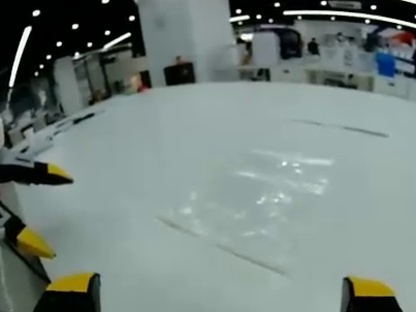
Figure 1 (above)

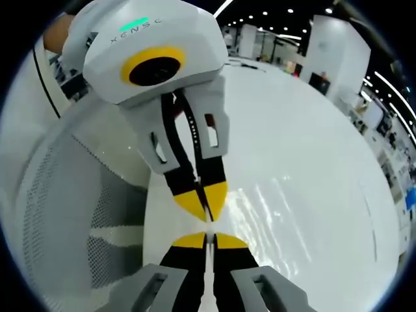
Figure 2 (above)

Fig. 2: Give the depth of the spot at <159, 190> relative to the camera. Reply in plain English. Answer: 20.1 cm.
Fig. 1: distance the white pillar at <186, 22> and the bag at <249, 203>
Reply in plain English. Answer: 198.1 cm
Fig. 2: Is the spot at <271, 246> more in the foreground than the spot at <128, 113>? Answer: No
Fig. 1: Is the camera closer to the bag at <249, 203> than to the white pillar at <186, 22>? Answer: Yes
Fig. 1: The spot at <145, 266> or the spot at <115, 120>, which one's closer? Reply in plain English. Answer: The spot at <145, 266> is nearer the lens.
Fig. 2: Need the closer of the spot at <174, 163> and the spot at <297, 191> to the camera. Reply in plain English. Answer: The spot at <174, 163> is the nearer one.
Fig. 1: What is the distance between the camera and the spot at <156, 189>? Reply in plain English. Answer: It's 30.8 cm away.
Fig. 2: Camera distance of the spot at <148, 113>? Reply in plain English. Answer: About 8.7 cm from the camera.
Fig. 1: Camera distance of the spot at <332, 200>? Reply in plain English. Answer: 23.2 cm, roughly.
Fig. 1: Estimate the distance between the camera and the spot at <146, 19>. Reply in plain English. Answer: Roughly 190.2 cm from the viewpoint.
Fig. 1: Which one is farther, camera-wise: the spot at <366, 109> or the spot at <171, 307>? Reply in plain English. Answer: The farther one is the spot at <366, 109>.
